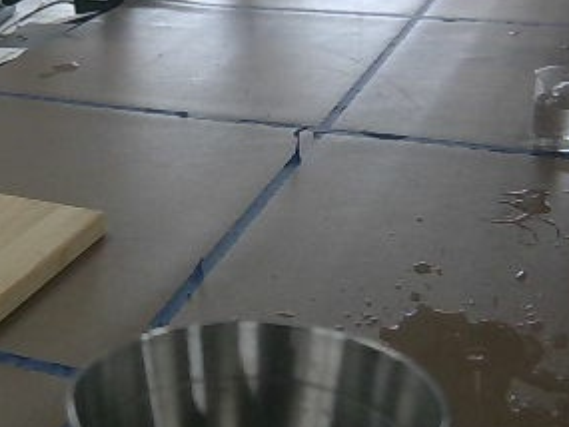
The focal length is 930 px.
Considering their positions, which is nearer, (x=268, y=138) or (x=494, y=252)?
(x=494, y=252)

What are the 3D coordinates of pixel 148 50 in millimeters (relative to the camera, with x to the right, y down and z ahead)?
(-157, -189, 1068)

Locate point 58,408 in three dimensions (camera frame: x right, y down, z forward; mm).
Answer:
(-118, 103, 478)

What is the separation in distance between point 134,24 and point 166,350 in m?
0.984

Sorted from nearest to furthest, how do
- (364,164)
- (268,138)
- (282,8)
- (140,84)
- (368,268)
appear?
(368,268), (364,164), (268,138), (140,84), (282,8)

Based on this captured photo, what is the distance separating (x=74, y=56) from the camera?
1049mm

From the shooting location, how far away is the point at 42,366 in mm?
510

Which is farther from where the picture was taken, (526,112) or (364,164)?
(526,112)

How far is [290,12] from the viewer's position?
1.205 meters

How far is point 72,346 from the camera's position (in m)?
0.528

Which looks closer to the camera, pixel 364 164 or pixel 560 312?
pixel 560 312

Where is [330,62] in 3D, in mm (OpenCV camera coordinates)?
(49, -163, 1015)

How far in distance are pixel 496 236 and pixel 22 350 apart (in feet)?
1.072

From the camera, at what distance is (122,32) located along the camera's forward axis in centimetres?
114.3

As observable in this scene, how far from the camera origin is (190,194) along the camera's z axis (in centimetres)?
71.5

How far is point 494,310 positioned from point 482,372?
0.066 m

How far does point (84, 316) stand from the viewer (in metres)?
0.558

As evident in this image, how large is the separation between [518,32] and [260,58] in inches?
11.96

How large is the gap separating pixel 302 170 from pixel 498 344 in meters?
0.266

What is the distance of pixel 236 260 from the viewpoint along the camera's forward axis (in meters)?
0.621

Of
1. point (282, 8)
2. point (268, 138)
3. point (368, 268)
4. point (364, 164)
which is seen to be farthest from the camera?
point (282, 8)

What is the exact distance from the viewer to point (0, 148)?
802 millimetres

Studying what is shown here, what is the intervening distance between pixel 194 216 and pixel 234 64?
0.371 metres
